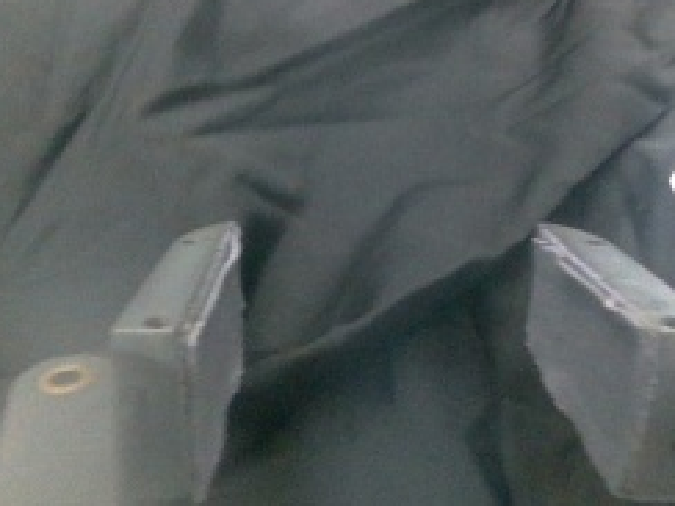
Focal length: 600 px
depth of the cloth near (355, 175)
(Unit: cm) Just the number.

16.1

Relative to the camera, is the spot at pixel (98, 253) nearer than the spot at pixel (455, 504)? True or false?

false

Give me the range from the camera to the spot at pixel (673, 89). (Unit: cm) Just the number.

16.0

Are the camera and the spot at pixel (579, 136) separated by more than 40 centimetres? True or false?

false

